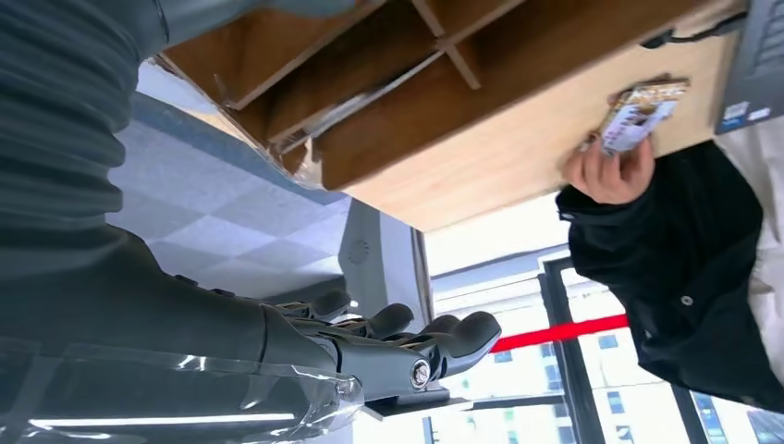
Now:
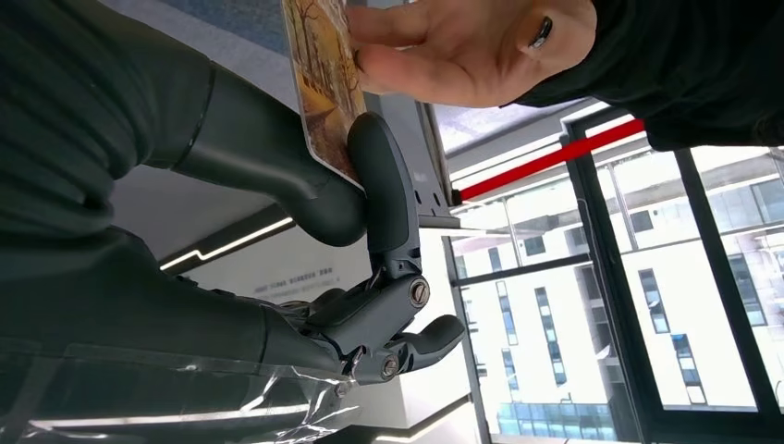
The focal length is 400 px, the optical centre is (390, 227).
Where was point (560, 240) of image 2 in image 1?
[536, 377]
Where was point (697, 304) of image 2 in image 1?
out of view
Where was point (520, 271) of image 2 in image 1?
[495, 404]
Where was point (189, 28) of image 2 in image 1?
[209, 161]
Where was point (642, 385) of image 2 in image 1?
out of view
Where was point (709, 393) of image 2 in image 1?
out of view
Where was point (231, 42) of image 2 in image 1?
[245, 175]
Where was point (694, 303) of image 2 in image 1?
out of view
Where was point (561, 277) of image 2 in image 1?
[537, 416]
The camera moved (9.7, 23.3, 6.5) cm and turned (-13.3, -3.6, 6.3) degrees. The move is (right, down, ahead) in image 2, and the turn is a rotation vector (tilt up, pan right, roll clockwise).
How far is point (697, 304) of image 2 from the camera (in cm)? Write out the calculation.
Match in image 1: out of view, so can't triangulate
Depth by eye ≈ 298.0 cm
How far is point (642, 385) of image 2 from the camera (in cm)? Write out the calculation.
Match in image 1: out of view, so can't triangulate
Depth by eye ≈ 307.6 cm
